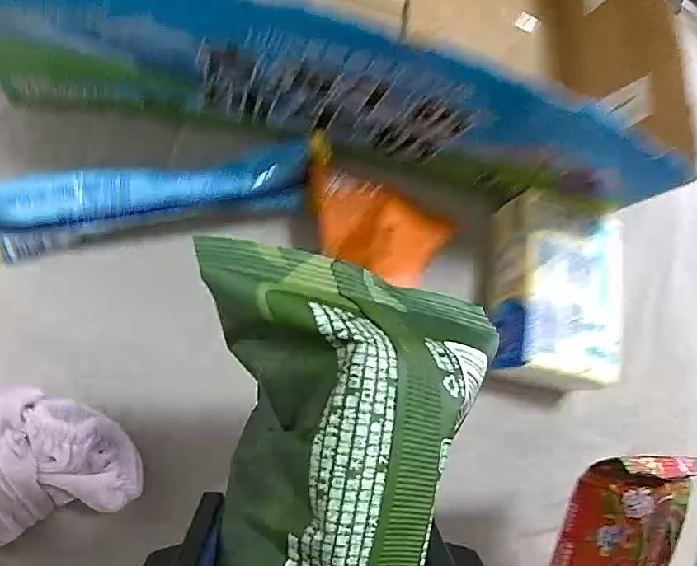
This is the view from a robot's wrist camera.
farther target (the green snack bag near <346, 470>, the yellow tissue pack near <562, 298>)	The yellow tissue pack
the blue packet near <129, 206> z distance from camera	0.158 meters
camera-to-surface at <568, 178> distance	0.182 meters
